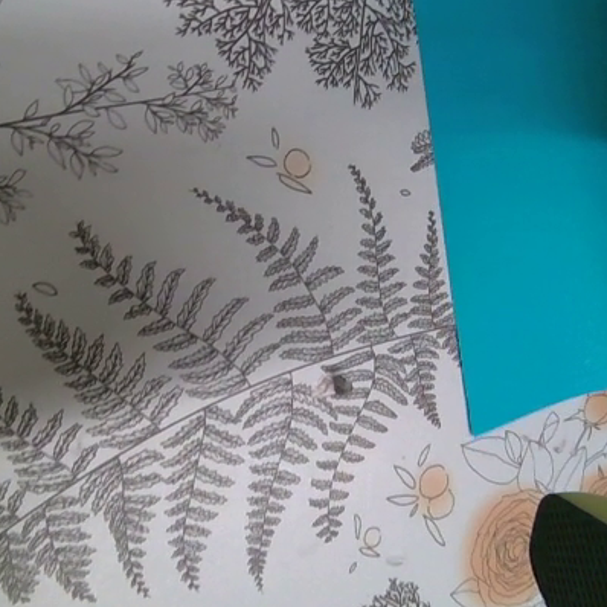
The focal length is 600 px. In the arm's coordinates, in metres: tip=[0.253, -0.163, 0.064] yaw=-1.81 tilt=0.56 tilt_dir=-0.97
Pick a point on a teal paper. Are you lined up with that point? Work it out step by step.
Teal paper: pixel (584, 250)
Where the gripper would land: (160, 442)
Offset right in the image: about 0.140 m
Offset up in the image: about 0.046 m
Image right, in the arm's axes = (cos(yaw), sin(yaw)) = (cos(-1.81), sin(-1.81)) = (-0.237, -0.972)
Image up, in the arm's axes = (-sin(yaw), cos(yaw)) = (0.972, -0.237)
Move = offset right * image right + offset up * image up = 0.140 * (-0.237, -0.972) + 0.046 * (0.972, -0.237) = (0.012, -0.147) m
Target = tip + move = (0.253, -0.163) + (0.012, -0.147) = (0.265, -0.310) m
Distance to move = sqrt(0.012^2 + (-0.147)^2) = 0.147 m
Lined up (within 0.02 m)? 0.147 >= 0.02, so no
